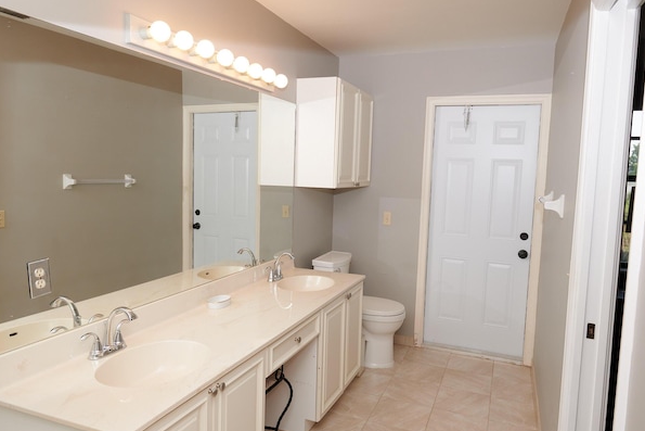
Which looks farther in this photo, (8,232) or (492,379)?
(492,379)

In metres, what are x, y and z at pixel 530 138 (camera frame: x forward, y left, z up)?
(3.57, -1.58, 0.59)

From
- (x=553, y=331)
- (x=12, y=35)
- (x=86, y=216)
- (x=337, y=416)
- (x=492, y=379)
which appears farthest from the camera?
(x=492, y=379)

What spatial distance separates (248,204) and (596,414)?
1920 millimetres

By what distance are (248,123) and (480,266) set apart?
224 centimetres

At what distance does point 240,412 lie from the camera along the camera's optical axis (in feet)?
5.82

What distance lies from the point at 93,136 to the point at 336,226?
8.64ft

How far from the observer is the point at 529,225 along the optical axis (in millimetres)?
3620

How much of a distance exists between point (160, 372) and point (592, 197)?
1.71 metres

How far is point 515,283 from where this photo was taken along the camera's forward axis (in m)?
3.70

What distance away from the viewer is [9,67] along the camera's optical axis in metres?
1.45

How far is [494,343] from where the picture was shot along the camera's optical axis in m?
3.82

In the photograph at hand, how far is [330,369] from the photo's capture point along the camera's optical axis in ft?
8.96

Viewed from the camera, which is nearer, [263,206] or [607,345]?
[607,345]

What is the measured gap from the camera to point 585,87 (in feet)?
5.59

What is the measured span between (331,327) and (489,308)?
1.71m

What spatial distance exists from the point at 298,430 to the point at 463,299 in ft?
6.12

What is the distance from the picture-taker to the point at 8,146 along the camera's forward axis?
57.5 inches

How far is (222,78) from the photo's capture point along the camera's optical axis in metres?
2.42

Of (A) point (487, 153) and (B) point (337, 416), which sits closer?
(B) point (337, 416)

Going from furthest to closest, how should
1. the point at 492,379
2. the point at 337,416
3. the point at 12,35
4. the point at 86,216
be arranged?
1. the point at 492,379
2. the point at 337,416
3. the point at 86,216
4. the point at 12,35

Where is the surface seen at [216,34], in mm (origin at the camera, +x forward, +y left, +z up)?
(2394, 548, 934)

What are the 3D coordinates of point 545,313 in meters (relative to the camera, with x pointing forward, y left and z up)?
(2.76, -1.31, -0.57)
